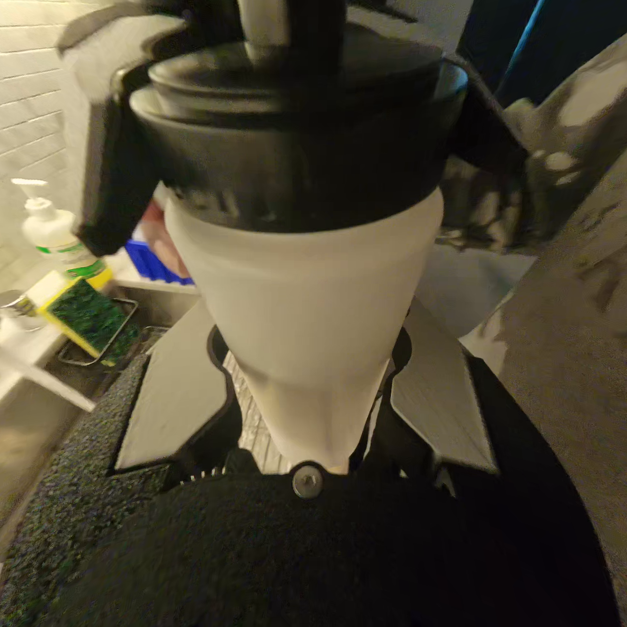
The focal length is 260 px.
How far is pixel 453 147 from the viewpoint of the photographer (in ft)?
0.221

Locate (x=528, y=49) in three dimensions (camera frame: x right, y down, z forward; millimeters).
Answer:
(1977, -2435, 2423)

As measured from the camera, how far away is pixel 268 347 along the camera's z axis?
0.241 ft

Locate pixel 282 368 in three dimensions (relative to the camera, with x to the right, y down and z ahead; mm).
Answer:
(-9, 17, 81)

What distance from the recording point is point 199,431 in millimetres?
64

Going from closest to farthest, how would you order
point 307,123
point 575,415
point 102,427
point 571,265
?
1. point 307,123
2. point 102,427
3. point 575,415
4. point 571,265

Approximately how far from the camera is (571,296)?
7.00 inches

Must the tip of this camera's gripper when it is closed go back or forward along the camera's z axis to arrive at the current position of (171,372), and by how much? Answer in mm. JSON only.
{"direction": "back", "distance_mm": 71}

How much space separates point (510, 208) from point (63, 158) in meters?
0.782

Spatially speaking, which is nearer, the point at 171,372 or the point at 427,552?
the point at 427,552

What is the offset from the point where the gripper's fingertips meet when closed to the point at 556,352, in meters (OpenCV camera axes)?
(0.159, 0.040, 0.020)

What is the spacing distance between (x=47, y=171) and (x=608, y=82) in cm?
79.5

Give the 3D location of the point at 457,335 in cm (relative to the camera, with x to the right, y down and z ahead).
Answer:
(89.2, 13.4, 162.8)

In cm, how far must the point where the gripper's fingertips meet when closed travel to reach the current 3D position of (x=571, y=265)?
18.8

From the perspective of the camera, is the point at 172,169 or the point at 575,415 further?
the point at 575,415

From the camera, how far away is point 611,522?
13.0 cm

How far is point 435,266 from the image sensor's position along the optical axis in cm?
207.2

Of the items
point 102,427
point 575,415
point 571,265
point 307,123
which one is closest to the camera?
point 307,123

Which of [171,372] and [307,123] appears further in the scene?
[171,372]

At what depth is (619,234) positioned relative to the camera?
0.158 metres

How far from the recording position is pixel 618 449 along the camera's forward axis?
0.428 feet

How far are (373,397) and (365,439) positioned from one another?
0.213m

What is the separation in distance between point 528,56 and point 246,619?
3.971 m

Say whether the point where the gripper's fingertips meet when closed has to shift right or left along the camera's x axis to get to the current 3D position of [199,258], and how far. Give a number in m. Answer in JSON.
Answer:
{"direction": "left", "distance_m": 0.025}

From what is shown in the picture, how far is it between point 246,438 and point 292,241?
21.04 inches

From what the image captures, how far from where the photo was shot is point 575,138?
0.202m

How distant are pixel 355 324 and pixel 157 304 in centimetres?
64.4
